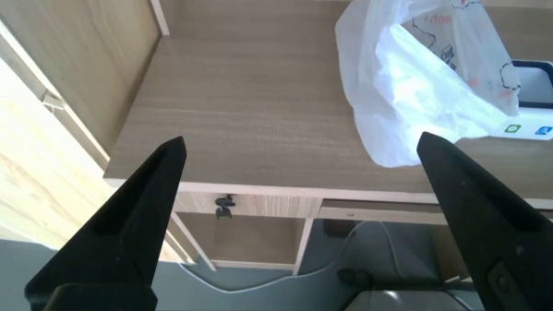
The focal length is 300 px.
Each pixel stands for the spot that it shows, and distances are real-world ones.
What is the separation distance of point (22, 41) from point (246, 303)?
935 mm

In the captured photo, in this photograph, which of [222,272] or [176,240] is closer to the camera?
[176,240]

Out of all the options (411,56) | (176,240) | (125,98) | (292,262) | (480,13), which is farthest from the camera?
(292,262)

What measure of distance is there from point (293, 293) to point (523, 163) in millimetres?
783

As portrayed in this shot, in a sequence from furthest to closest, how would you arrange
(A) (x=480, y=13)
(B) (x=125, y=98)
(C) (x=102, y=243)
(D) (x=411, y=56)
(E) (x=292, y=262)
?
(E) (x=292, y=262)
(B) (x=125, y=98)
(A) (x=480, y=13)
(D) (x=411, y=56)
(C) (x=102, y=243)

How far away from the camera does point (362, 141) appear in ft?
1.496

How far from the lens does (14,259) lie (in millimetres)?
1106

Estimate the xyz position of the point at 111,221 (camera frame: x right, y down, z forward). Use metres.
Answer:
(-0.045, 0.018, 0.082)

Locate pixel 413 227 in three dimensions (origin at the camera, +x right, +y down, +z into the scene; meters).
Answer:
(0.516, 0.273, 1.151)

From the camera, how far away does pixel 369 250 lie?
3.590ft

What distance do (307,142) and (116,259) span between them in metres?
0.406

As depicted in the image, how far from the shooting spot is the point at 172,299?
3.286 ft

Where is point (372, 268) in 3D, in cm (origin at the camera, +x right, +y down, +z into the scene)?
(33.5, 39.5, 106.3)

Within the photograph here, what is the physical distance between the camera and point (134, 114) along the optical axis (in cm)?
48.9

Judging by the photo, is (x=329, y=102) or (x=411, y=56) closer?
(x=411, y=56)

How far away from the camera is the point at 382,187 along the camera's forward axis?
16.84 inches

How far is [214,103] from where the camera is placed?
50.8 centimetres

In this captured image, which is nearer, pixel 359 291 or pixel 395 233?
pixel 359 291

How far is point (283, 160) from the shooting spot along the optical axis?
448 mm

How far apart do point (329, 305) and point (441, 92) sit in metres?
0.883

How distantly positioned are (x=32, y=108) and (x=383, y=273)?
1.068 meters

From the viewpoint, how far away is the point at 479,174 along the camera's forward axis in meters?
0.094

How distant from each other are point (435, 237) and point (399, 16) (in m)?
0.993
